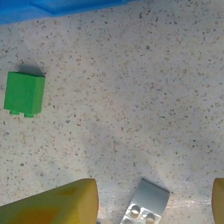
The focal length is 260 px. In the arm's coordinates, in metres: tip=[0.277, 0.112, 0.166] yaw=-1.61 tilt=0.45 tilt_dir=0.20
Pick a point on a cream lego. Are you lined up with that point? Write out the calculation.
Cream lego: at (143, 218)
Going straight down, the gripper lands at: (172, 129)
Offset right in the image ≈ -0.027 m
Offset up in the image ≈ -0.082 m
Image right, in the arm's axes = (cos(yaw), sin(yaw)) = (cos(-1.61), sin(-1.61)) = (-0.039, -0.999)
Image up, in the arm's axes = (-sin(yaw), cos(yaw)) = (0.999, -0.039)
Move = offset right * image right + offset up * image up = -0.027 * (-0.039, -0.999) + (-0.082) * (0.999, -0.039) = (-0.081, 0.030) m
Goal = tip + move = (0.277, 0.112) + (-0.081, 0.030) = (0.196, 0.142) m
Length of the move = sqrt((-0.081)^2 + 0.030^2) = 0.086 m
Lined up (within 0.02 m)? 0.086 >= 0.02, so no
